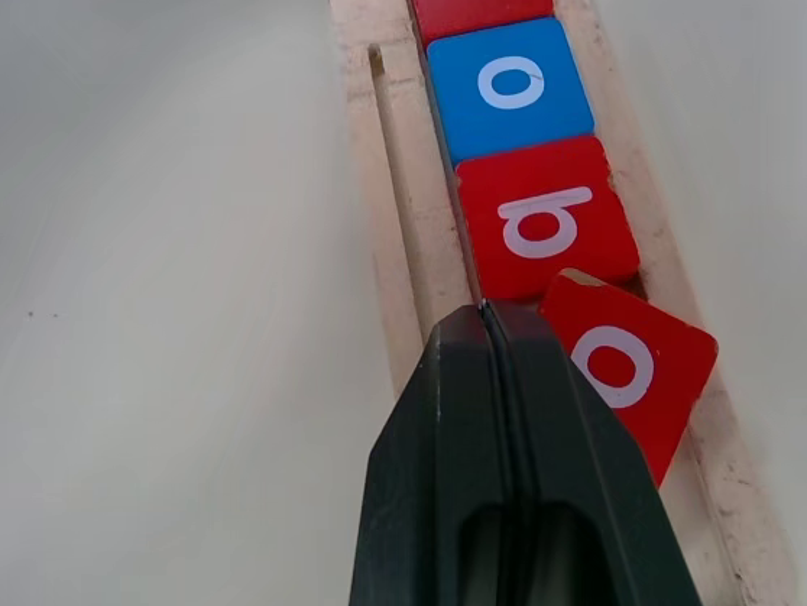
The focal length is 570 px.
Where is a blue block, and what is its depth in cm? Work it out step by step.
Location: (509, 93)
Edge pixels: (437, 105), (577, 72)
Size in the image = sqrt((577 - 437)**2 + (105 - 72)**2) = 144 px
True size ~ 2.9 cm
Depth = focal length * true size / size in the image = 570 * 2.9 / 144 = 11.5 cm
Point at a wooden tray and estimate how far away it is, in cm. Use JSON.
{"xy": [738, 556], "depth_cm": 9.1}
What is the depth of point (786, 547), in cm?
9.2
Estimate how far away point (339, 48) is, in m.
0.125
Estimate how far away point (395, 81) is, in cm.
12.2
